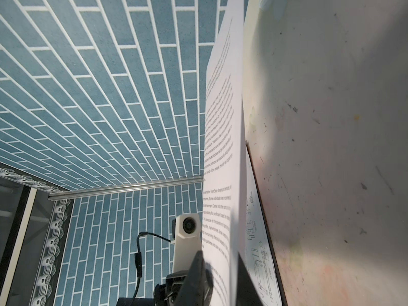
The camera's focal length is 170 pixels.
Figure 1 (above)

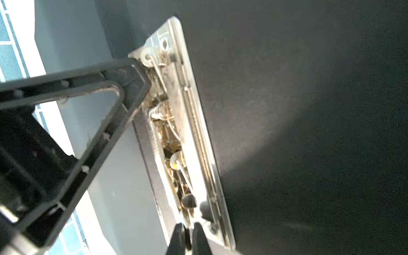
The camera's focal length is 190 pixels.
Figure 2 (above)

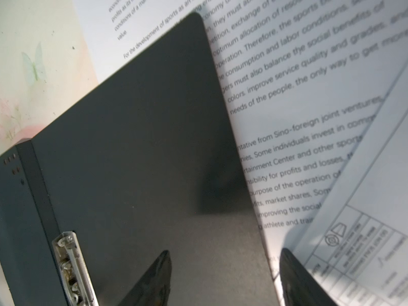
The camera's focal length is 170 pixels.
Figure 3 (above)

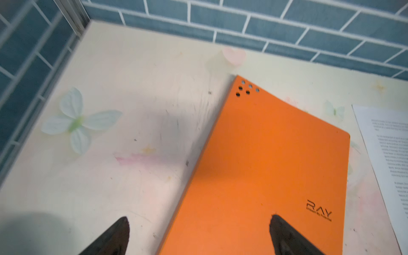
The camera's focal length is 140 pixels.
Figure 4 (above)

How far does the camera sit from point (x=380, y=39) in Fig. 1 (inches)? 4.0in.
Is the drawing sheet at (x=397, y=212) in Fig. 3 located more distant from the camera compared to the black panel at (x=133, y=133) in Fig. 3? No.
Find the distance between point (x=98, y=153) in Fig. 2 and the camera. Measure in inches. 3.2in.
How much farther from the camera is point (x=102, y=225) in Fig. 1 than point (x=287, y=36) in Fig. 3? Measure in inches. 34.3in.
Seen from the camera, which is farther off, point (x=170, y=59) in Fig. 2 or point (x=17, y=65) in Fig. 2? Point (x=17, y=65) in Fig. 2.
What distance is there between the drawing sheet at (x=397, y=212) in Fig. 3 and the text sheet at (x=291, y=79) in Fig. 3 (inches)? 2.8in.
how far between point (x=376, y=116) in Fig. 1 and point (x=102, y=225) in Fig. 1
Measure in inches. 45.1in.
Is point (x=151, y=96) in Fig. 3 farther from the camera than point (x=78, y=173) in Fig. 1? No.
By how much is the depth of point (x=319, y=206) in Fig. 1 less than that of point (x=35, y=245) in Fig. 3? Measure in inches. 2.7in.
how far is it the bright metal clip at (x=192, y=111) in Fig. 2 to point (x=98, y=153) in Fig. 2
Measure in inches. 1.8in.
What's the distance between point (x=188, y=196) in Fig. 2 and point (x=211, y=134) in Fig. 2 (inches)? 1.5in.
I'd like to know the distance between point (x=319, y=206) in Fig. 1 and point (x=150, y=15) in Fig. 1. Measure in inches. 15.4in.
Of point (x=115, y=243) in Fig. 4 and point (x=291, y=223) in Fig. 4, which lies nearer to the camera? Point (x=115, y=243) in Fig. 4.
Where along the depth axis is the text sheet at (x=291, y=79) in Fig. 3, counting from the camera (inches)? 3.1in.
